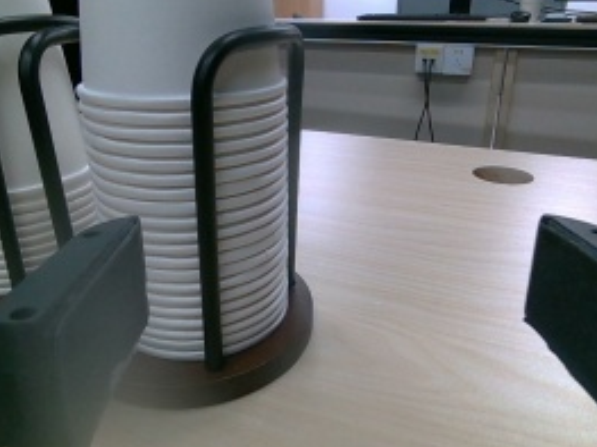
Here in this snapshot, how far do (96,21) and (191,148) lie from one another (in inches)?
1.88

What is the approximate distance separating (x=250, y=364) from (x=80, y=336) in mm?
123

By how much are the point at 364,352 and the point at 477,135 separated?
59.54 inches

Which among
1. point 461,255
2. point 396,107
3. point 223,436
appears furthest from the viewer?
point 396,107

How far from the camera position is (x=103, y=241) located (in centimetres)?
8.6

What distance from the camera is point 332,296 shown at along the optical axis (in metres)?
0.251

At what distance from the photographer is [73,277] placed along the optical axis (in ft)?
0.240

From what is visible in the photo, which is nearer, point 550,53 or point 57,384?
point 57,384

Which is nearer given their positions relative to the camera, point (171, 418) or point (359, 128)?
point (171, 418)

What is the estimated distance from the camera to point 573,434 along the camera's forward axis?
0.169 meters

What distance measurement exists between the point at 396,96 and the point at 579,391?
153.5 cm

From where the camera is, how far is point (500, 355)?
209 millimetres

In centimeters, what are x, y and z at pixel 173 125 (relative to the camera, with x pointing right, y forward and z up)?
(-3.9, 15.1, 3.0)

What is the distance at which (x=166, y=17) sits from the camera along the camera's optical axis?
0.470ft

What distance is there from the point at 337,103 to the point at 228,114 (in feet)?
5.330

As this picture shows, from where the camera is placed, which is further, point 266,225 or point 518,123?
point 518,123

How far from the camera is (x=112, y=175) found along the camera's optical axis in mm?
163

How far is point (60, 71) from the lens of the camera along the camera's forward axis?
0.227 metres

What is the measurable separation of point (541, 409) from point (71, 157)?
224mm

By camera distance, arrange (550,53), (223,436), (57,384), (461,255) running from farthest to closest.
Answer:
(550,53) → (461,255) → (223,436) → (57,384)

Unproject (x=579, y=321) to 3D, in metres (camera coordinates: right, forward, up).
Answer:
(0.041, 0.073, -0.014)

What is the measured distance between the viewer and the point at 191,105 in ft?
0.475

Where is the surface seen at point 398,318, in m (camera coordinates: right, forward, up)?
(0.047, 0.233, -0.045)
